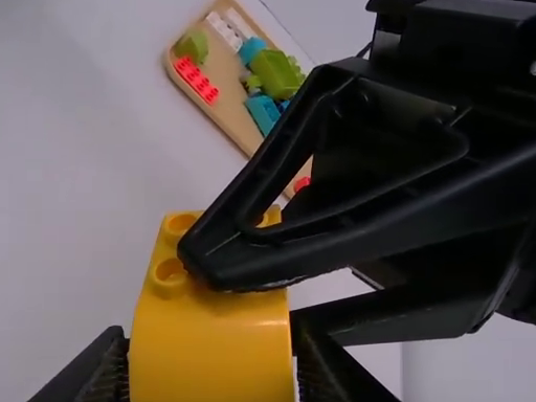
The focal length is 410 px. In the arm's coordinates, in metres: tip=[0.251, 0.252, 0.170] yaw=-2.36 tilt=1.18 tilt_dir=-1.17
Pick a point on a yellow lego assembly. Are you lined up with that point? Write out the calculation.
Yellow lego assembly: pixel (213, 387)
Going straight down, the gripper lands at: (213, 347)
Offset right in the image ≈ -0.011 m
Offset up in the image ≈ -0.011 m
Image right, in the arm's axes = (cos(yaw), sin(yaw)) = (cos(-2.36), sin(-2.36)) = (-0.710, -0.704)
Image up, in the arm's axes = (-sin(yaw), cos(yaw)) = (0.704, -0.710)
Move = offset right * image right + offset up * image up = -0.011 * (-0.710, -0.704) + (-0.011) * (0.704, -0.710) = (0.000, 0.016) m
Goal = tip + move = (0.251, 0.252) + (0.000, 0.016) = (0.251, 0.268) m
Length of the move = sqrt(0.000^2 + 0.016^2) = 0.016 m
Lined up (within 0.02 m)? 0.016 < 0.02, so yes
